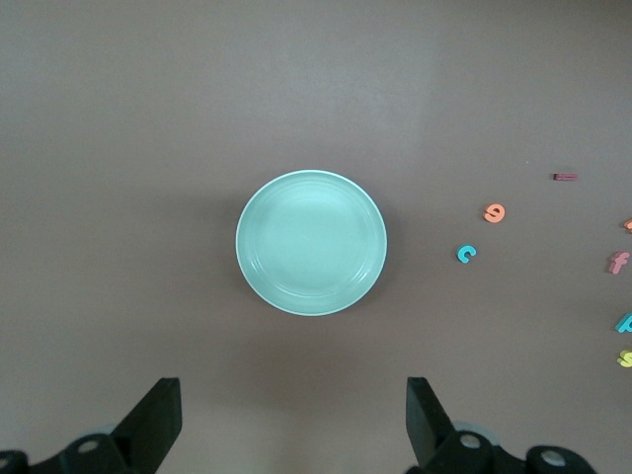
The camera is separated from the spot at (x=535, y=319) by 56 centimetres.
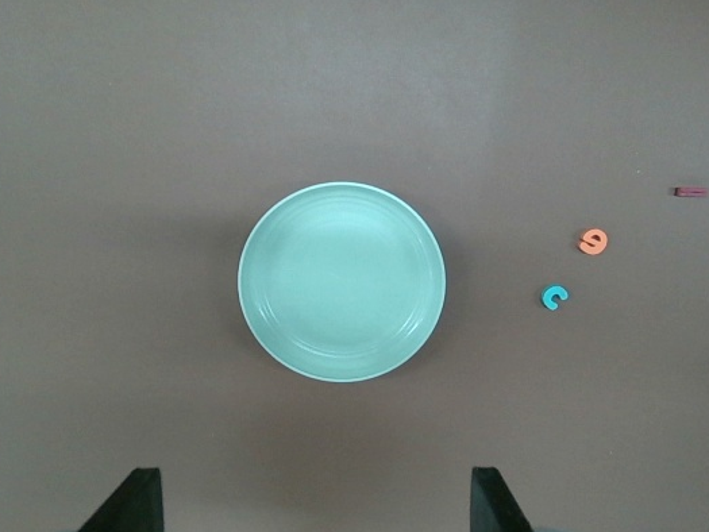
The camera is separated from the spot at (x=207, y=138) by 49 centimetres.
